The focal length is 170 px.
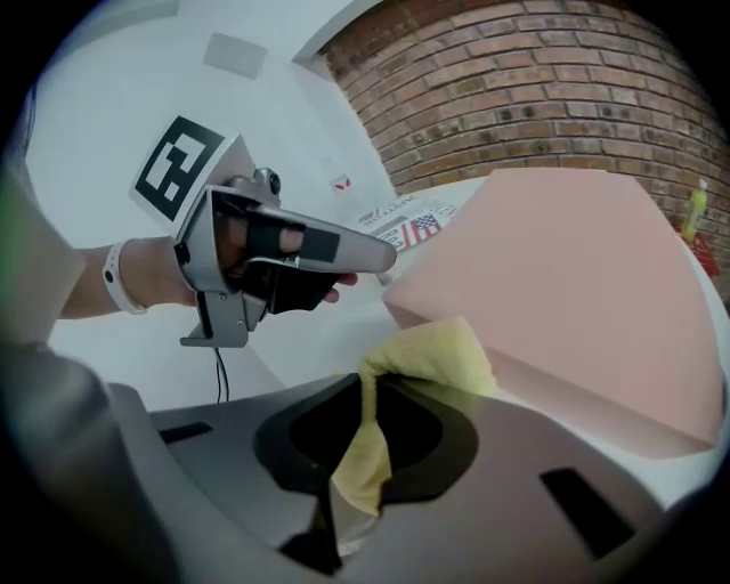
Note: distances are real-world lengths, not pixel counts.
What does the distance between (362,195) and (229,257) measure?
0.624 metres

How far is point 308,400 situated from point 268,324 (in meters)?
0.324

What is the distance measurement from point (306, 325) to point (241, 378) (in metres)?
0.209

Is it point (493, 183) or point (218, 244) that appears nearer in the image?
point (218, 244)

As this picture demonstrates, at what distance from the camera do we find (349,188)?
523 mm

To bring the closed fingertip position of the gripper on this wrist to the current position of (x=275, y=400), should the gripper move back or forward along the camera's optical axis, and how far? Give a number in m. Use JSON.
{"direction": "back", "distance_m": 0.042}

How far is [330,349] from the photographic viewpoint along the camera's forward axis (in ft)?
0.673

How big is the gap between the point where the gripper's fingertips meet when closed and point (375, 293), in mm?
140

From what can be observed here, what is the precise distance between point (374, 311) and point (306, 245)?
139mm

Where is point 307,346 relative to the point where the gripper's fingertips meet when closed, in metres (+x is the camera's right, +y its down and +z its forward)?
(-0.080, 0.030, 0.123)

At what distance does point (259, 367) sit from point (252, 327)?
0.214 m

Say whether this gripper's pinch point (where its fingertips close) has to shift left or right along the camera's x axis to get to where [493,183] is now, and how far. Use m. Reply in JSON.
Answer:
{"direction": "right", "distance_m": 0.190}

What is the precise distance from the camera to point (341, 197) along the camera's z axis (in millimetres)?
538

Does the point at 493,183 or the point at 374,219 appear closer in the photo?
the point at 493,183

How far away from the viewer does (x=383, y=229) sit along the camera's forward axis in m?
0.304

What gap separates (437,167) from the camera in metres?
0.560

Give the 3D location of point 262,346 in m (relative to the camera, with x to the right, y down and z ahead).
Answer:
(-0.201, 0.111, 0.288)

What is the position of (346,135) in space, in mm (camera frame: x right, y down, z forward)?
(-84, -566, 515)

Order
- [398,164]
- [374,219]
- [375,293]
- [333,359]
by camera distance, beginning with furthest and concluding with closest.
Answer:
[398,164] → [374,219] → [375,293] → [333,359]

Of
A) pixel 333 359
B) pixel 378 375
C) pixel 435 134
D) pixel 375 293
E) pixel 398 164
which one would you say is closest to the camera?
pixel 378 375

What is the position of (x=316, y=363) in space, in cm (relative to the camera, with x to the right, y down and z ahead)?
(-6.5, 9.4, 20.0)

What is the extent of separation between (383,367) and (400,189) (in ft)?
2.584

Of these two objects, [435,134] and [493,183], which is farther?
[435,134]

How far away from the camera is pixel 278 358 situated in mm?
241

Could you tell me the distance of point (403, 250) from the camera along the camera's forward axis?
223 millimetres

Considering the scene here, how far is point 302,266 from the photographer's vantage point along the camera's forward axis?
0.100 m

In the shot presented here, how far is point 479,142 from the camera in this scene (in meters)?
0.419
